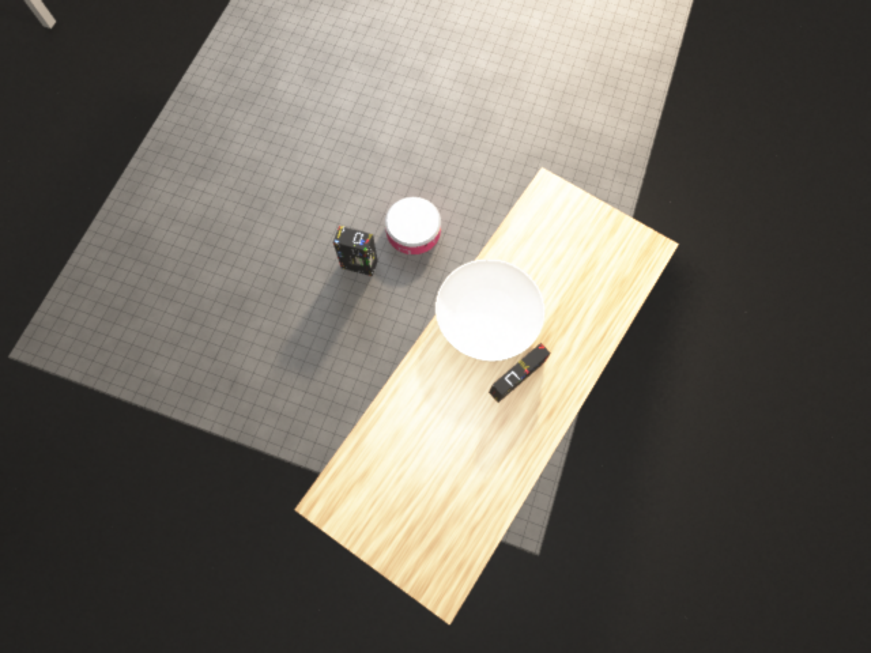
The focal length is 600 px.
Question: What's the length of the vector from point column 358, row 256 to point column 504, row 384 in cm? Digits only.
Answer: 27.4

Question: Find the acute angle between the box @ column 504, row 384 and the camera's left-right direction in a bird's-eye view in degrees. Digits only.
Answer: 41

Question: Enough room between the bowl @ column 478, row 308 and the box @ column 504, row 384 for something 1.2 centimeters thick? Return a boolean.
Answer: False

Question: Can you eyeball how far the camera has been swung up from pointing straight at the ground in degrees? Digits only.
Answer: 20

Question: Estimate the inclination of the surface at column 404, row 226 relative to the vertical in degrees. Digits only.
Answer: 90

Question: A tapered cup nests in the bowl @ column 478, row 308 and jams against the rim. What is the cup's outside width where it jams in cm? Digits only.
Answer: 15.1

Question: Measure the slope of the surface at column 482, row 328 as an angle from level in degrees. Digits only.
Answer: 0

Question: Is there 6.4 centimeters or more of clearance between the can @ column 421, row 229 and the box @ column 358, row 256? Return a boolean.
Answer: False

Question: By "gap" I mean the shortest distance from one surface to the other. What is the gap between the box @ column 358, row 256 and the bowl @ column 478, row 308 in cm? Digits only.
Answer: 10.9

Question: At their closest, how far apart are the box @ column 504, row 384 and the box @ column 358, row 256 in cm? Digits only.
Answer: 24.9

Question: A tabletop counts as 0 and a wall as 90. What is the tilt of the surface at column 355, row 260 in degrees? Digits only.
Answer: 90

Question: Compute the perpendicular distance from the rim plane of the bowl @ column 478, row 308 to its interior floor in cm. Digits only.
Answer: 4.0

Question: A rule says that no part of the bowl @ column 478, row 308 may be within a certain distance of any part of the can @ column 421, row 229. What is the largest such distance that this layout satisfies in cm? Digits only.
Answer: 6.5

